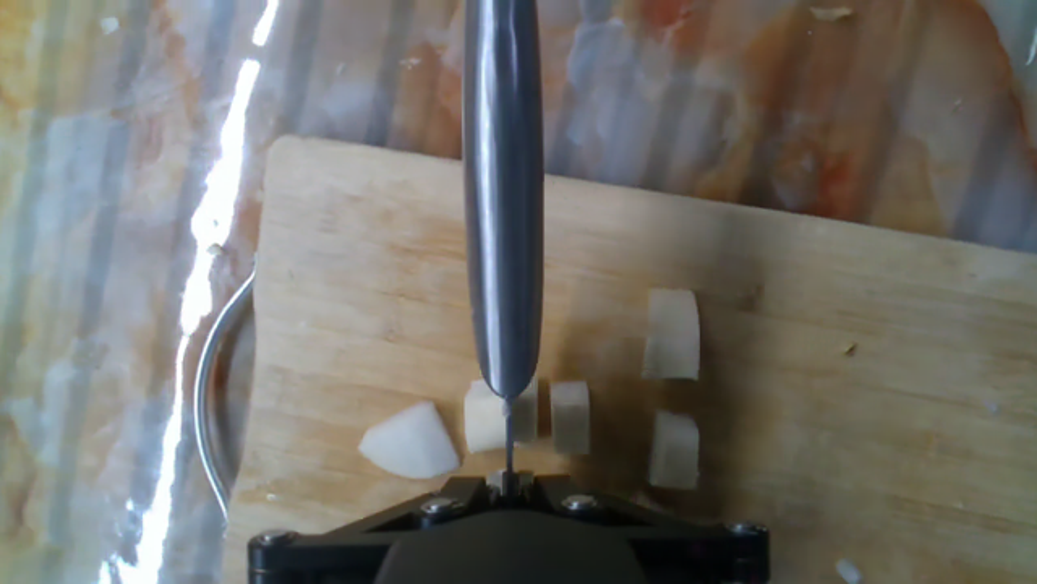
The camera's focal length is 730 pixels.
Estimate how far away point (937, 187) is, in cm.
28.3
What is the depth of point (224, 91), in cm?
32.5
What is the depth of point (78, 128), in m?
0.34
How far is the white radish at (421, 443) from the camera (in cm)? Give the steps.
True size ≈ 3.4 cm
Endpoints: (377, 464), (446, 432)
Size in the image = √((446 - 377)² + (464 - 432)²) = 76 px
Distance from the camera = focal length · true size / size in the image = 730 · 3.4 / 76 = 32.7 cm
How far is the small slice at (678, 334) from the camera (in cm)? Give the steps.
True size ≈ 1.8 cm
Endpoints: (648, 334), (699, 334)
Size in the image = 699 - 648 = 51 px
Distance from the camera = focal length · true size / size in the image = 730 · 1.8 / 51 = 25.8 cm
